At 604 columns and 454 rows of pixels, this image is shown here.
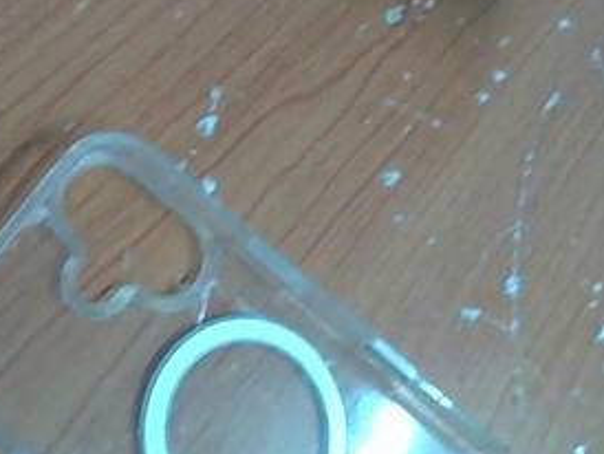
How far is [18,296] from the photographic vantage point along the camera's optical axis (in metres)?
0.191

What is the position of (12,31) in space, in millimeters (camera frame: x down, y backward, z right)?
(-48, -206, -71)

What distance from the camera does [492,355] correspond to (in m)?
0.259

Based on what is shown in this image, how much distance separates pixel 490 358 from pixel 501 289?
0.073ft

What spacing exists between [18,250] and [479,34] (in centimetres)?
17.4

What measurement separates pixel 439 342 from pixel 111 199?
103 millimetres

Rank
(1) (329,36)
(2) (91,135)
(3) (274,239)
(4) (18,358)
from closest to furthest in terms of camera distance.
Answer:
(4) (18,358), (2) (91,135), (3) (274,239), (1) (329,36)

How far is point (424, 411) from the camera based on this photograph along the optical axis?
241 millimetres

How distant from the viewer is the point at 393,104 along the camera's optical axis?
26.5cm

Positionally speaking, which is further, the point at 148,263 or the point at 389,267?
the point at 389,267

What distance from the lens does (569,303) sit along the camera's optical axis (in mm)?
281

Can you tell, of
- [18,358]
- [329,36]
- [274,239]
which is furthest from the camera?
[329,36]

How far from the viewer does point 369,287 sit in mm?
242

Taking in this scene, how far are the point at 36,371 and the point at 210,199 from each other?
0.062 m

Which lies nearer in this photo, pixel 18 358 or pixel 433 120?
pixel 18 358

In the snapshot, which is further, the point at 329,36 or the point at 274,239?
the point at 329,36

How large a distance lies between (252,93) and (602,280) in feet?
0.449

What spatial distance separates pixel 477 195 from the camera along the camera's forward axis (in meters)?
0.273

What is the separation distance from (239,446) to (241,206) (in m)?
0.061

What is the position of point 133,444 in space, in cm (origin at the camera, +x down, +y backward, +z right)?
(5.0, -19.6, -3.9)

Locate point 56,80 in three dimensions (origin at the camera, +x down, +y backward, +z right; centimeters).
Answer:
(-3.6, -20.9, -6.1)

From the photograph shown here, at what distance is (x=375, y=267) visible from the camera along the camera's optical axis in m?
0.245

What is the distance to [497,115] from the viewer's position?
0.941 feet
